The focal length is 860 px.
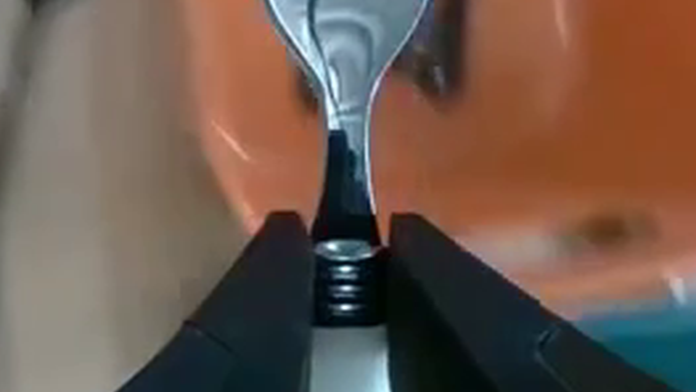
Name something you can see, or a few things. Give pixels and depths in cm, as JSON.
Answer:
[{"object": "white handle", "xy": [348, 337], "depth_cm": 9.7}, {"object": "white-handled fork", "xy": [348, 14], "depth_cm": 9.5}]

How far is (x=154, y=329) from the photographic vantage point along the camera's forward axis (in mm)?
276

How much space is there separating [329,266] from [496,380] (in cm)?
3.1

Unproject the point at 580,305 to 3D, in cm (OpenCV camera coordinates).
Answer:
(5.0, 2.3, 19.5)

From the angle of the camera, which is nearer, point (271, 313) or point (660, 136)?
point (271, 313)

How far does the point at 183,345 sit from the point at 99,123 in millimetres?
204

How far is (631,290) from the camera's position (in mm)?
199

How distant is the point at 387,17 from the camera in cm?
9.5

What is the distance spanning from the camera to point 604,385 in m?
0.069

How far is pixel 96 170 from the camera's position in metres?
0.264

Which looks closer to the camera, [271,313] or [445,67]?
[271,313]

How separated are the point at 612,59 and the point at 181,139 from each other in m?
0.152

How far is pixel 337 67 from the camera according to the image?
3.76 inches

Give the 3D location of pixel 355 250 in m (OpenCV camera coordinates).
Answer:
(0.001, 0.006, 0.097)

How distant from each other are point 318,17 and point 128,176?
0.186 metres

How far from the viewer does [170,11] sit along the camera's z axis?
10.50 inches

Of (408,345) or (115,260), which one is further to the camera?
(115,260)

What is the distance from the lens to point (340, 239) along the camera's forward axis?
0.097 m
